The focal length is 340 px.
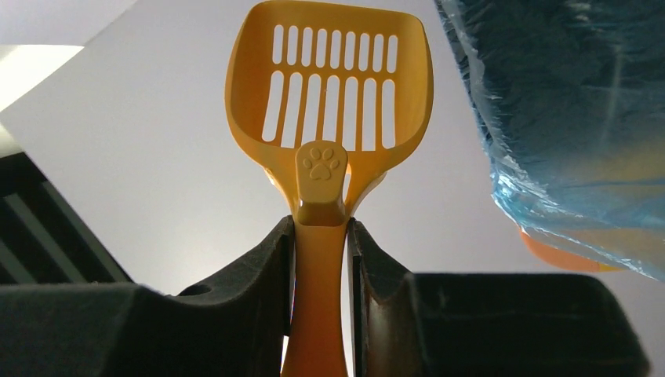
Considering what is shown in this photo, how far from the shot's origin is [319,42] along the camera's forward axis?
0.208 m

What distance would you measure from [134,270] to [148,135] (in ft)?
1.508

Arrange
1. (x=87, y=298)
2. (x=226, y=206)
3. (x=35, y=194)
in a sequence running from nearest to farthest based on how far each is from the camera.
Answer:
1. (x=87, y=298)
2. (x=226, y=206)
3. (x=35, y=194)

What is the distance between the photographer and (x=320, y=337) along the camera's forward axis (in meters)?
0.115

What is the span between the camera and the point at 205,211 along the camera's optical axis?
0.836 metres

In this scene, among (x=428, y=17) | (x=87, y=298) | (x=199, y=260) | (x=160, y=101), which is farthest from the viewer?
(x=199, y=260)

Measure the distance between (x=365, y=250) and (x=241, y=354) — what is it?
0.051m

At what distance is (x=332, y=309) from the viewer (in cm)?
11.9

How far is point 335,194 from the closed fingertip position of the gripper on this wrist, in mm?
30

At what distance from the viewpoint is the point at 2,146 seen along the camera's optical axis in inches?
37.24

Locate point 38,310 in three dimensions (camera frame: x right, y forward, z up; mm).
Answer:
(-30, 33, -12)

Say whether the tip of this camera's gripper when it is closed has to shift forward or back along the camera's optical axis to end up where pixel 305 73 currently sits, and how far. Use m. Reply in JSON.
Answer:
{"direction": "forward", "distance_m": 0.047}

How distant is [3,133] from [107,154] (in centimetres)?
35.1

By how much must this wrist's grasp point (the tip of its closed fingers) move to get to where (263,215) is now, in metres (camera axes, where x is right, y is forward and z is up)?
(-0.169, 0.645, -0.048)

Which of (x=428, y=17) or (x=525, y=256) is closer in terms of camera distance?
(x=428, y=17)

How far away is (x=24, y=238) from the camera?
5.485ft

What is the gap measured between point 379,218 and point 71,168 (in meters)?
0.826

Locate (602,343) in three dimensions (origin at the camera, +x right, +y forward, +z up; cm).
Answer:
(2.4, 3.1, -1.4)

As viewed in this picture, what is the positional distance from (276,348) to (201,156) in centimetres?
75.0

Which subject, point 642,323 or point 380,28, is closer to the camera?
point 380,28

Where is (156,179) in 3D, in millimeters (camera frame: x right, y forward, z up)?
(-449, 834, 18)

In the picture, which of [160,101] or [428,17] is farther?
[160,101]

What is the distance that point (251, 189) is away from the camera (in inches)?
30.42

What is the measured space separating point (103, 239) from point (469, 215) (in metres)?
1.000

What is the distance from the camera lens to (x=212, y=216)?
2.745 ft

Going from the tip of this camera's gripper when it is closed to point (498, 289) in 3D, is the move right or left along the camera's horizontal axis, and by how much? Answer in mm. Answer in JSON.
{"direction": "right", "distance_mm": 22}

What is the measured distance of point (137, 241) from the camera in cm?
94.6
